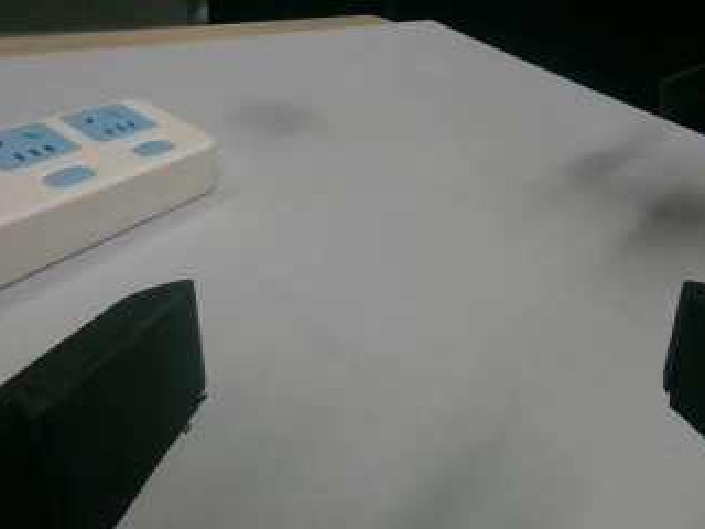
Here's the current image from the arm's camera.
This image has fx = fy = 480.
Query: Compute the norm of the vector from point (593, 340) to point (527, 406). Measure in centimetres. Return JSON.
Result: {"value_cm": 6.2}
Query: I'd like to know which is nearer the camera: point (593, 340) or point (307, 168). Return JSON.
Result: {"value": "point (593, 340)"}
Query: closer to camera: point (100, 201) or point (697, 309)? Return JSON.
Result: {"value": "point (697, 309)"}
Query: distance camera point (474, 245)
Measure in centimetres. Return JSON.
Result: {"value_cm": 27.4}
